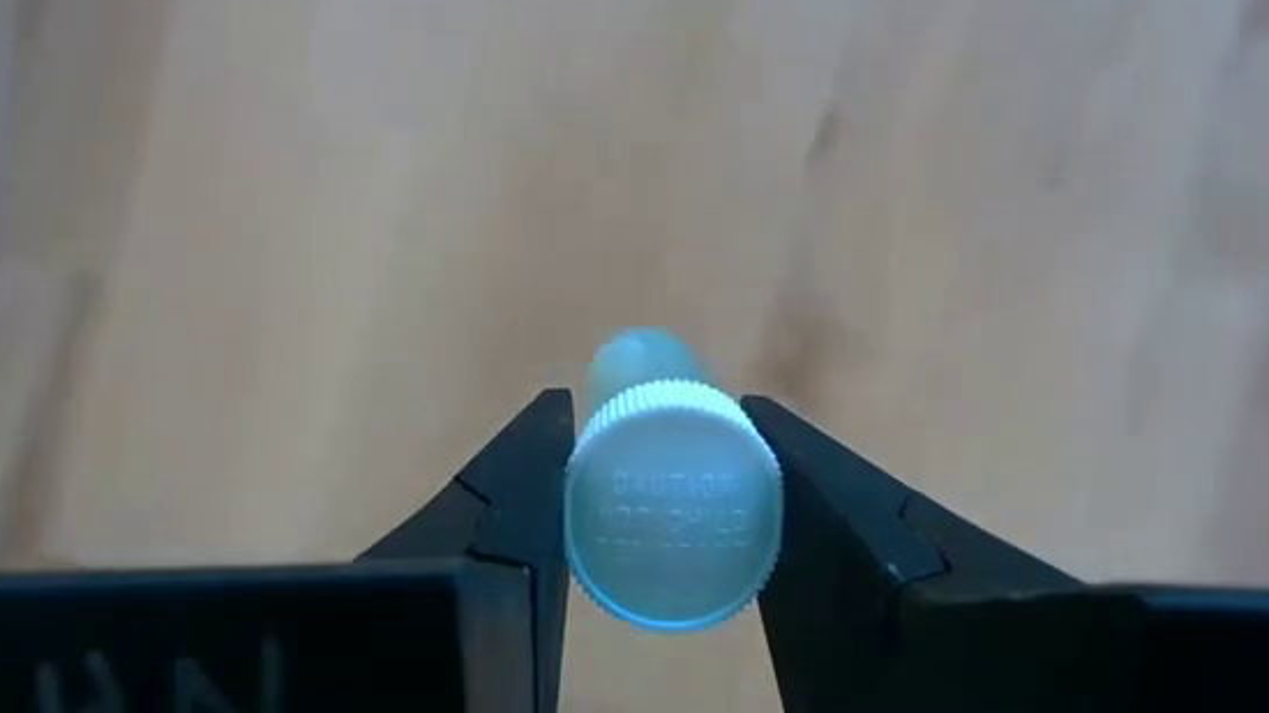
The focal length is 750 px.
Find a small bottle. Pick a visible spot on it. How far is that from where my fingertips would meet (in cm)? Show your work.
Where the fingertips would meet: pixel (669, 434), depth ≈ 11.0 cm
Small bottle: pixel (661, 488), depth ≈ 8.0 cm
Forward = object depth - fingertip depth = 8.0 - 11.0 = -3.0 cm
Right of the fingertips ≈ -0.4 cm
Down from the fingertips ≈ 0.1 cm
Straight-line distance = sqrt(forward^2 + right^2 + down^2) = sqrt((-3.0)^2 + (-0.4)^2 + 0.1^2) = 3.0 cm
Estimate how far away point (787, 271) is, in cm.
27.8
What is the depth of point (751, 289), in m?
0.278
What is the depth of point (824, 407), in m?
0.282
